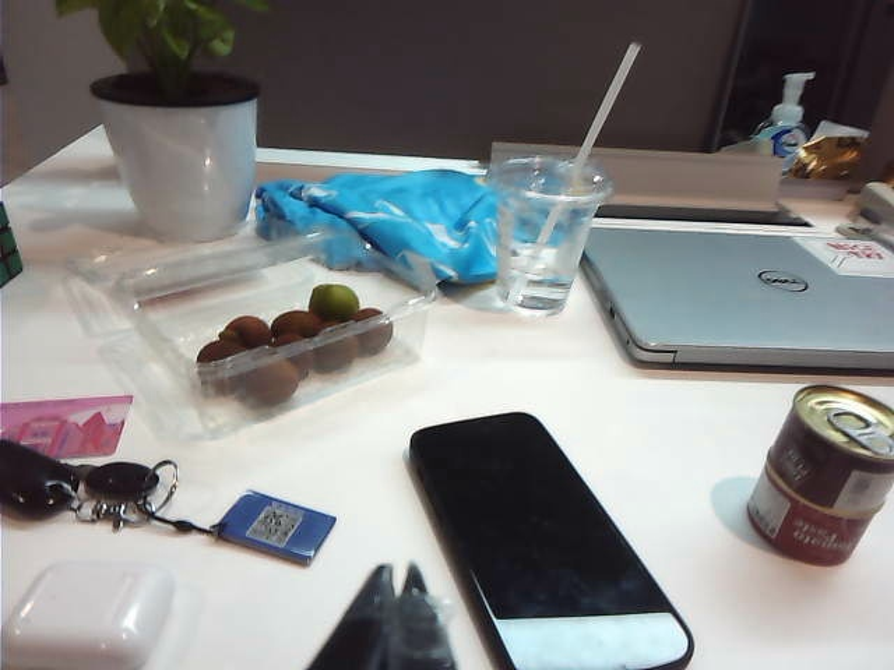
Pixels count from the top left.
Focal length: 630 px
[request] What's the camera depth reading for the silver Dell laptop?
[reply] About 0.508 m.
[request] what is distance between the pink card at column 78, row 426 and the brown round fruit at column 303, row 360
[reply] About 0.128 m.
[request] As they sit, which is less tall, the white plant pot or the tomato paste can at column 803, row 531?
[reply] The tomato paste can.
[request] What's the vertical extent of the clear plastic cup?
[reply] About 0.105 m.
